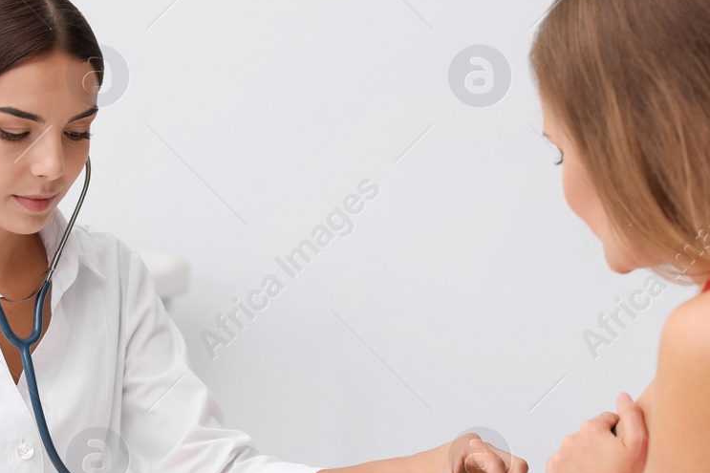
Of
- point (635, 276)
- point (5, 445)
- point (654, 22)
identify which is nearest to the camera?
point (654, 22)

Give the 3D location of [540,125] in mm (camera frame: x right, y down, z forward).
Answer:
(450, -269, 3015)

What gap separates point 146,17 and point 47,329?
1980 mm

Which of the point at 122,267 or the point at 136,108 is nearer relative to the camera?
the point at 122,267

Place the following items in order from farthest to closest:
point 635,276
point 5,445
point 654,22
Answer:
point 635,276
point 5,445
point 654,22

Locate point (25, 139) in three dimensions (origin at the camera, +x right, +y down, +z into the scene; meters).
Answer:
(-0.36, -0.11, 1.31)

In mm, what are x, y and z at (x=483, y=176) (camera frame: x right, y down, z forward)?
(312, -147, 3024)

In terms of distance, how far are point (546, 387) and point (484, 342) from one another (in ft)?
0.60

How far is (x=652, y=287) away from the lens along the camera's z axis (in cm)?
290

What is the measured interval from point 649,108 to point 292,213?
89.8 inches

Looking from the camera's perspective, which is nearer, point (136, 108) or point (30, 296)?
point (30, 296)

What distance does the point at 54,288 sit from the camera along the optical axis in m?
1.37

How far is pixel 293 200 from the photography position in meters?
3.13

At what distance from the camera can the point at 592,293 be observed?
9.74 feet

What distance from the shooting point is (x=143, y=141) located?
10.6ft

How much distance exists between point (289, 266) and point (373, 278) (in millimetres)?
222

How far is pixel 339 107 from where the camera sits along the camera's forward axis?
3.09m

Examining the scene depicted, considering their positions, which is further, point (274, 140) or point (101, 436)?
point (274, 140)

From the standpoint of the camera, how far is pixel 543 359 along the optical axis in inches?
118

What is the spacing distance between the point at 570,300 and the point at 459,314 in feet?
0.89

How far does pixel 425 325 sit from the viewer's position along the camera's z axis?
3.07 metres

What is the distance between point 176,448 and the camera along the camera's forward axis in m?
1.43

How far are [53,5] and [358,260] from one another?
1.80 m
